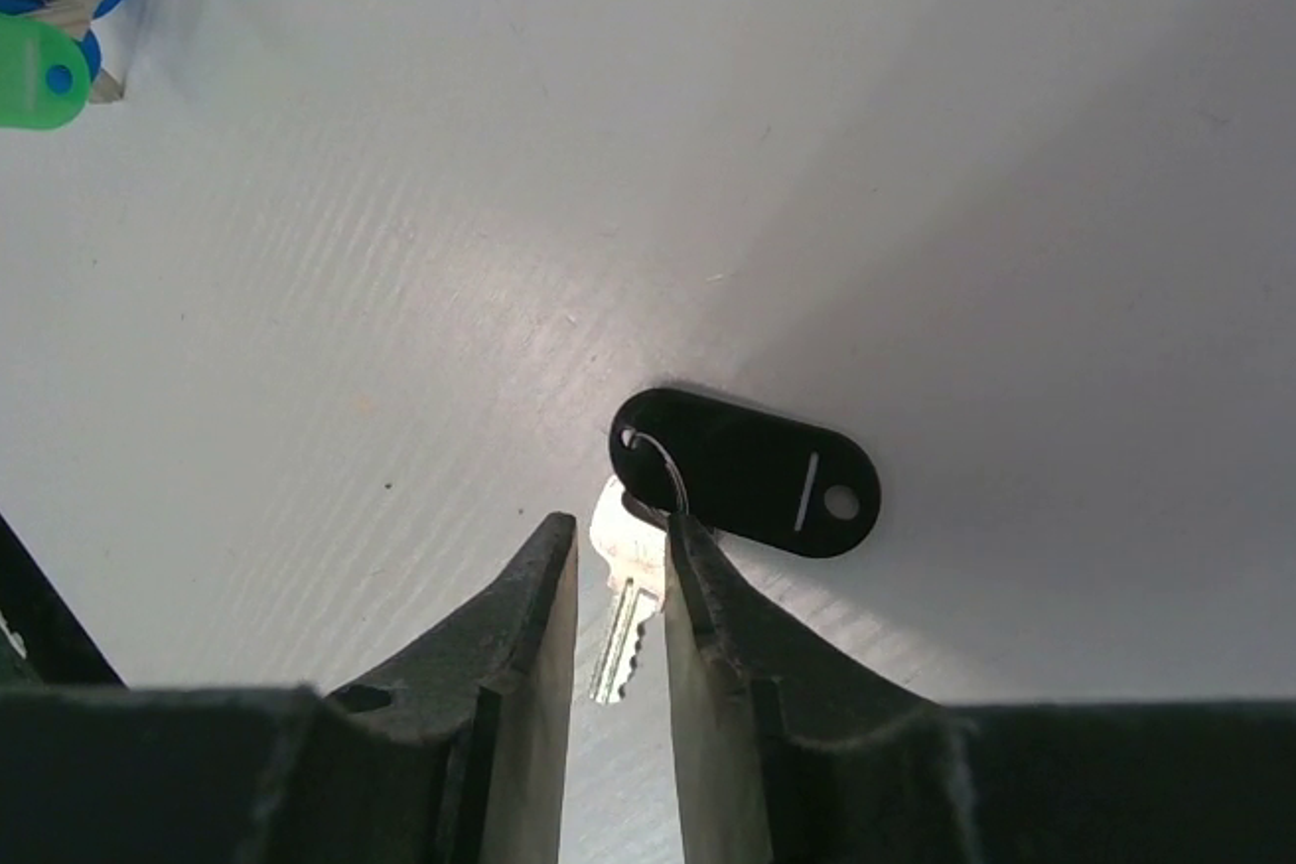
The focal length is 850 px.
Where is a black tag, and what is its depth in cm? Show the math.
Pixel: (780, 480)
Endpoints: (611, 429), (877, 512)
Span in the image = √((877 - 611)² + (512 - 429)²) = 279 px
Actual span ≈ 4.8 cm
Distance from the camera = focal length · actual span / span in the image = 850 · 4.8 / 279 = 14.6 cm
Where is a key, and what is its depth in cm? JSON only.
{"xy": [630, 541], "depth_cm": 15.9}
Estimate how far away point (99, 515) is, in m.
0.256
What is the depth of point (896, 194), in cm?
12.2
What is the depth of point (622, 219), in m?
0.145
